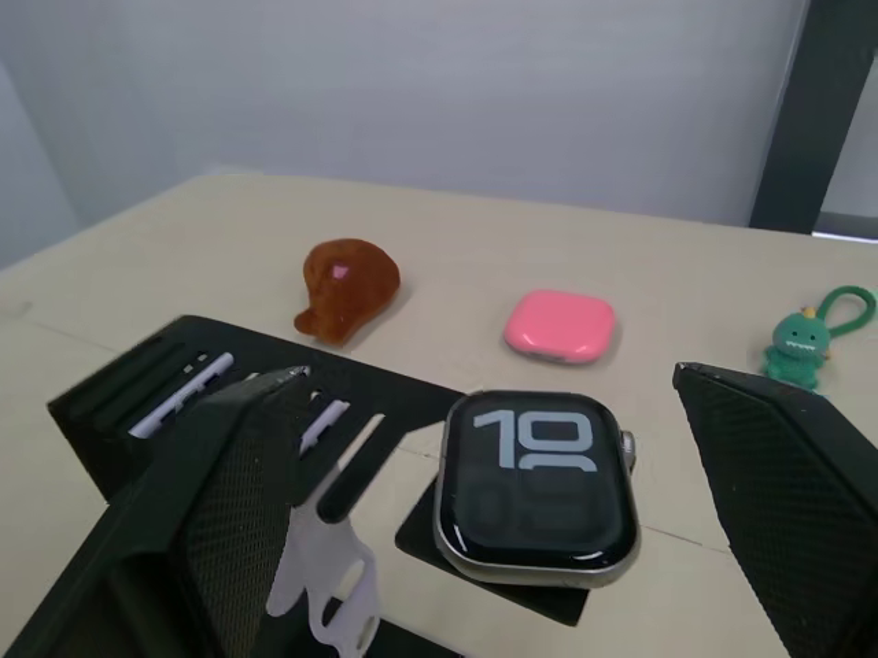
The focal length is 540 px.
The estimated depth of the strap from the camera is 41.2 centimetres.
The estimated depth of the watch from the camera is 9.9 centimetres.
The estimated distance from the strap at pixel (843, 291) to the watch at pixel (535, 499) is 43.4 centimetres.
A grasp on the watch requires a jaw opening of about 3.6 centimetres.
